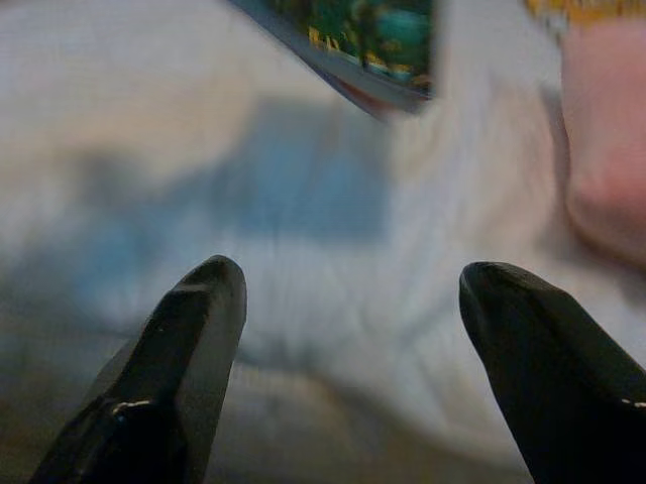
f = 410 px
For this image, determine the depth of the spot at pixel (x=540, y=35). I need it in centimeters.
Somewhere near 78.5 cm.
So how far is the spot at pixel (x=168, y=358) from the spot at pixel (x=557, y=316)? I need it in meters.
Around 0.067 m, point to point.
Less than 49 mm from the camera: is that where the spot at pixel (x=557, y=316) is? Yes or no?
No.
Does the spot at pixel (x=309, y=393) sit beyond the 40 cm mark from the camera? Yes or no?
No.
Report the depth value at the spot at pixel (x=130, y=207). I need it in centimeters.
About 30.7 cm from the camera.
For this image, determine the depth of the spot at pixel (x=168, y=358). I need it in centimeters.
It's roughly 6.4 cm from the lens.
